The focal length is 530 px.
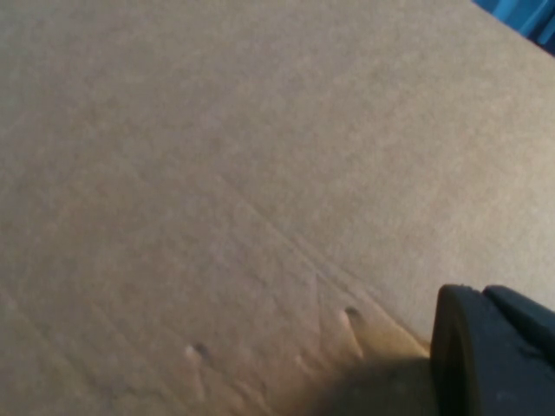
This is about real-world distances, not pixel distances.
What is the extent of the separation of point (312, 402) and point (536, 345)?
0.149 ft

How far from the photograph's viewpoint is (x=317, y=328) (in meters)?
0.121

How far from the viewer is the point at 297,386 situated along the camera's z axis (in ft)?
0.368

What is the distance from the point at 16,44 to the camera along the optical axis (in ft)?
0.490

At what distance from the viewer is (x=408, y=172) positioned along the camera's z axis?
0.154 meters

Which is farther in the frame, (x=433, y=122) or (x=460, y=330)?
(x=433, y=122)

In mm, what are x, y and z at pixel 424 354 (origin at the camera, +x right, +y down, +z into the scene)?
(34, 33, 123)

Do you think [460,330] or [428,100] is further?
[428,100]

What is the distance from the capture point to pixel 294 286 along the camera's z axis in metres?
0.125

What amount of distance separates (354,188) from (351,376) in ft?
0.172

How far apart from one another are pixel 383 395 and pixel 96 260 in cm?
7.0

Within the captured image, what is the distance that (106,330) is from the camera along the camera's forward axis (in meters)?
0.110

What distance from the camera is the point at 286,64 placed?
169 millimetres

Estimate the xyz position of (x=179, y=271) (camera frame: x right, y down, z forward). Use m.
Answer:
(-0.023, 0.013, 0.121)

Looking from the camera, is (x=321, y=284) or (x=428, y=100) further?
(x=428, y=100)

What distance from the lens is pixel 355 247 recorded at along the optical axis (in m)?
0.135

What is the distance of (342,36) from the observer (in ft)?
0.601

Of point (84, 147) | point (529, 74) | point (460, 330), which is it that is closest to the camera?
point (460, 330)

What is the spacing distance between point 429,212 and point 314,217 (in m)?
0.034

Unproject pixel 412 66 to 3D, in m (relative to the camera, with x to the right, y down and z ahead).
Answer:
(0.046, -0.051, 0.182)

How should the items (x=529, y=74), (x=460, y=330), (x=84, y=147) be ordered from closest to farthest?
(x=460, y=330)
(x=84, y=147)
(x=529, y=74)

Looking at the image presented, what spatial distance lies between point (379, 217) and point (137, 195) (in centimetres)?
6.3
